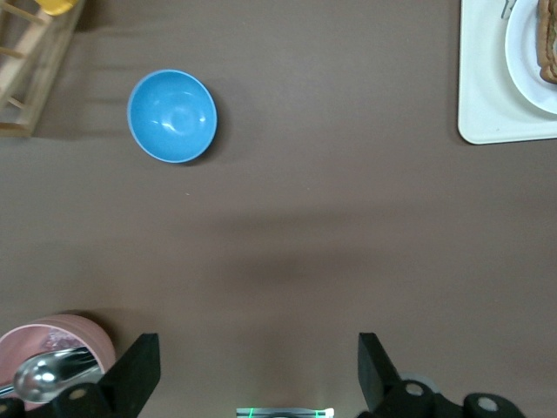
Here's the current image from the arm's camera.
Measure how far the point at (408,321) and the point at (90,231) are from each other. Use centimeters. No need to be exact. 60 cm
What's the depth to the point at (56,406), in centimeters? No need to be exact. 10 cm
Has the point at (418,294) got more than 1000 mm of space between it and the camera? no
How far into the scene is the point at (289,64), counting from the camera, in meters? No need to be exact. 0.52 m
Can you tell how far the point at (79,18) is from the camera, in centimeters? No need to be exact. 52 cm
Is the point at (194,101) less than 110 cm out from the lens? yes
